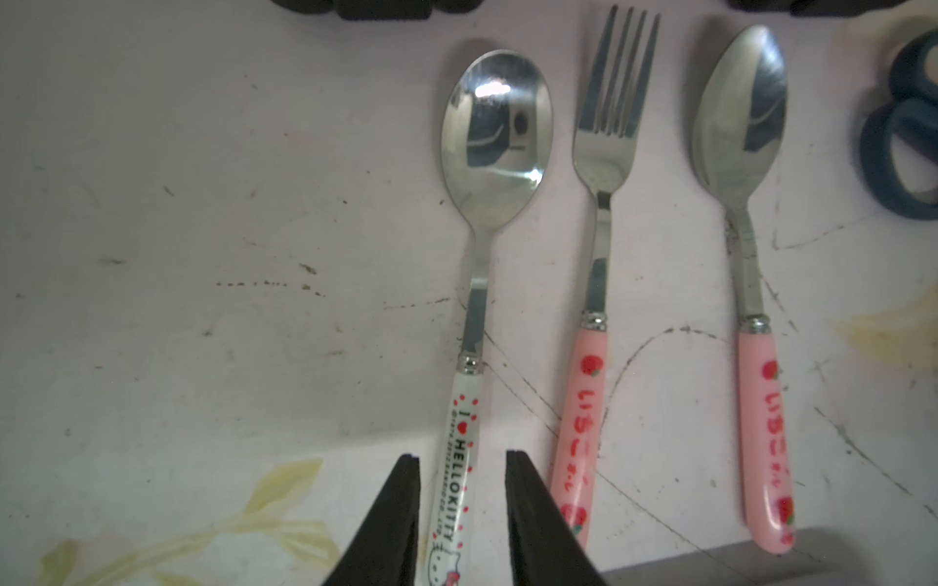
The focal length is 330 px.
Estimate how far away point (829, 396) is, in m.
0.135
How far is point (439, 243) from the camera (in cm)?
11.6
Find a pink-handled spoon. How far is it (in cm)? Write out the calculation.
Location: (748, 273)
Edge pixels: (737, 34), (746, 522)
Apparent size = √((746 − 737)² + (522 − 34)²) = 488 px
Actual size ≈ 17.0 cm
Depth = focal length × actual size ÷ apparent size = 330 × 17.0 ÷ 488 = 11.5 cm
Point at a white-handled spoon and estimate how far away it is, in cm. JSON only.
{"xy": [472, 315], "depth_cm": 11.6}
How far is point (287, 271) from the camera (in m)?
0.112
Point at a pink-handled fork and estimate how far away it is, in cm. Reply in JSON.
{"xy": [598, 254], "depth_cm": 11.8}
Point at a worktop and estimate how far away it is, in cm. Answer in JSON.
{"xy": [202, 254], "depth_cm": 10.9}
